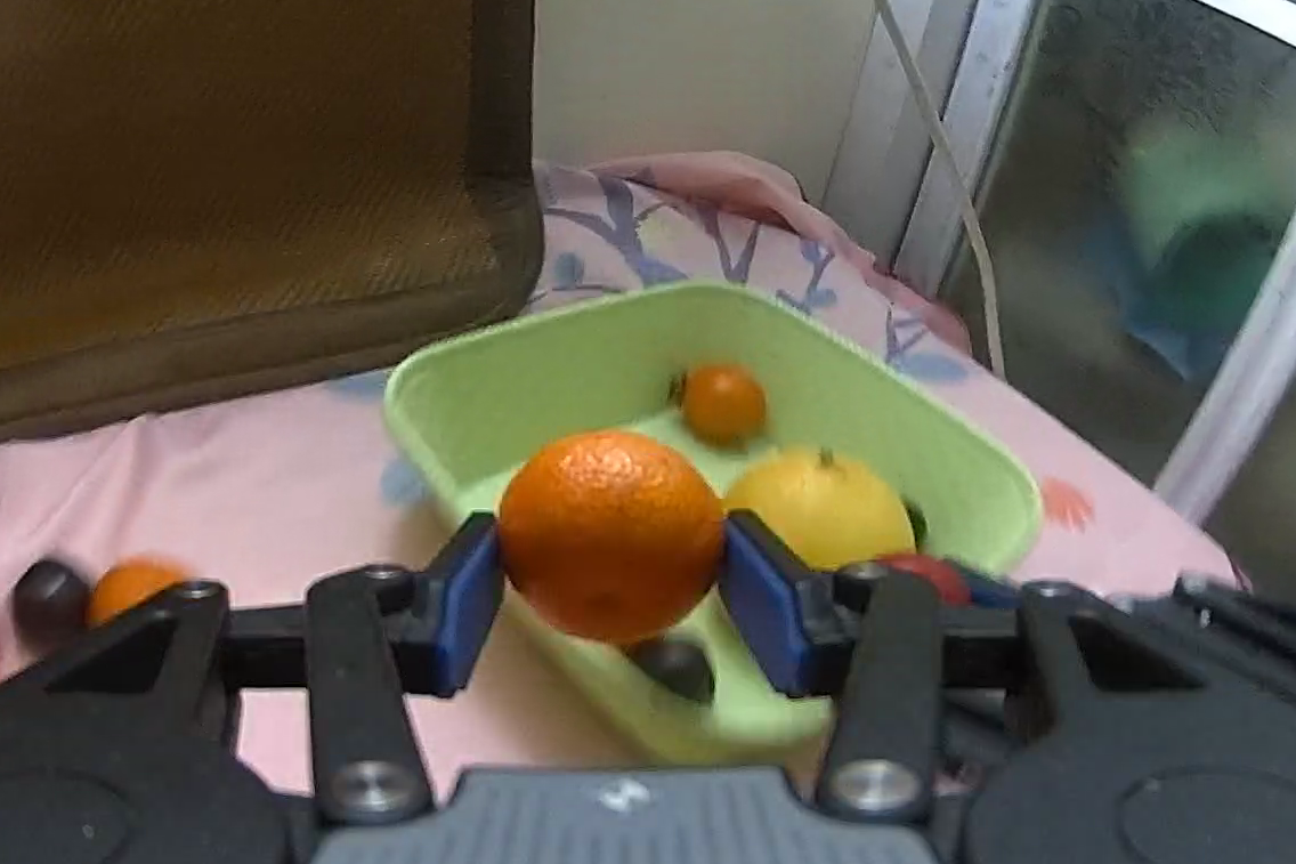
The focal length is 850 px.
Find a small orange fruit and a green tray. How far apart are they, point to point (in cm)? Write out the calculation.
Small orange fruit: pixel (719, 396), depth ~ 32.1 cm
Green tray: pixel (472, 406), depth ~ 28.6 cm
Gap across the image ~ 8.8 cm
Depth gap = 32.1 - 28.6 = 3.5 cm
Straight-line distance = sqrt(gap across the image**2 + depth gap**2) = sqrt(8.8**2 + 3.5**2) = 9.5 cm
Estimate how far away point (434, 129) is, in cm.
38.5
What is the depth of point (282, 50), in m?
0.32
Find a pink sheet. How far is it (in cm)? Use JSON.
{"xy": [282, 505], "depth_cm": 27.0}
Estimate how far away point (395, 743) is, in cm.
6.5
